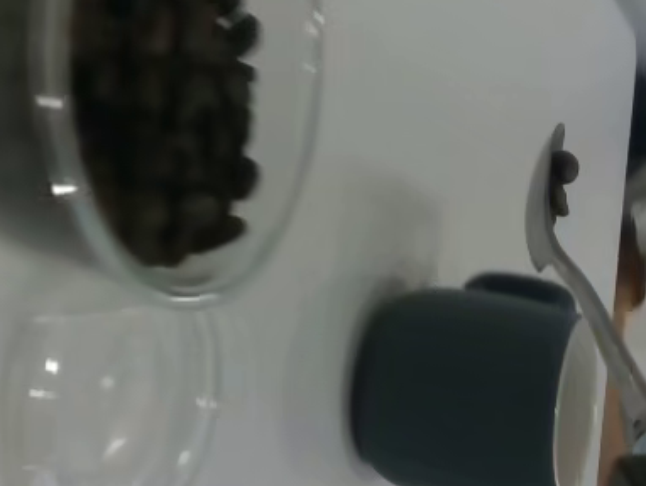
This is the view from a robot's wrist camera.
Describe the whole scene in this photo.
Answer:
The view is turned sideways, showing a white surface with a dark mug, a clear glass container holding small dark brown pieces, and another clear glass container that looks empty. On the right, a metal spoon holds a few of the dark pieces. The image is slightly blurry and dim.
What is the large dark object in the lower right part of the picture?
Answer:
It is a dark blue-grey mug with a pale interior.
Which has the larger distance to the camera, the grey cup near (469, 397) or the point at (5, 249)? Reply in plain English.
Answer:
The grey cup near (469, 397) is farther.
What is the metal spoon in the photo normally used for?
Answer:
Scooping, stirring or eating food
